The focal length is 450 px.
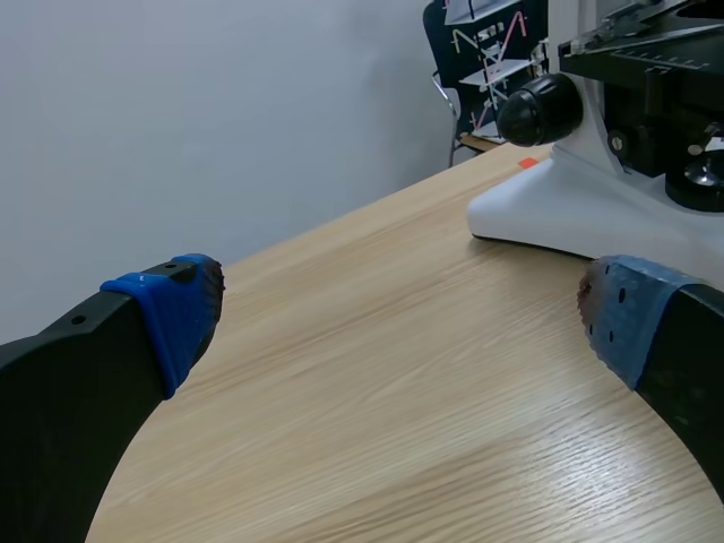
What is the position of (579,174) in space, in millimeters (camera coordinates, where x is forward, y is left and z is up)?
(384, -186, 91)

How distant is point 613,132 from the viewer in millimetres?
327

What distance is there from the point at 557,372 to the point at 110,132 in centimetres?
112.9

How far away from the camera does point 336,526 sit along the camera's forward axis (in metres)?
0.29

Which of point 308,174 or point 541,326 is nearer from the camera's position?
point 541,326

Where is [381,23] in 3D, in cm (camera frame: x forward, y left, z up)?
(132.4, -4.8, 77.0)

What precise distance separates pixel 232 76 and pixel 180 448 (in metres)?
1.06

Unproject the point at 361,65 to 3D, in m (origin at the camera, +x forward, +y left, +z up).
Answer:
(1.342, 0.013, 0.651)

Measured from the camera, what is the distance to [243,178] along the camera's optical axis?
1271 mm

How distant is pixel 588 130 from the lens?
360mm

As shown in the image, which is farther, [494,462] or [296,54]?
[296,54]

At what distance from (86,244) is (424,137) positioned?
1.08 meters

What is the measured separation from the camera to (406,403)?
0.34m

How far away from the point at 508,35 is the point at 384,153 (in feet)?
1.63

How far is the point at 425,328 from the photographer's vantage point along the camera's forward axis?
1.303ft

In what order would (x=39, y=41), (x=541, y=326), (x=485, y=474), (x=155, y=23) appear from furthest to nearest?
1. (x=155, y=23)
2. (x=39, y=41)
3. (x=541, y=326)
4. (x=485, y=474)

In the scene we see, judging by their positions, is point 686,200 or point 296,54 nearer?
point 686,200

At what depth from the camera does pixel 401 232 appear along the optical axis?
0.53 meters

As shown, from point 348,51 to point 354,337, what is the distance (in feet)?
3.78

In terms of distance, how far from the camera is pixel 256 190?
1.30m

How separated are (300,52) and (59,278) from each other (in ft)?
2.85

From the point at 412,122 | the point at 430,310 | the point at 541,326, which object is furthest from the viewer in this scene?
the point at 412,122

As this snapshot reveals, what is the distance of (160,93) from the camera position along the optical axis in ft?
3.56
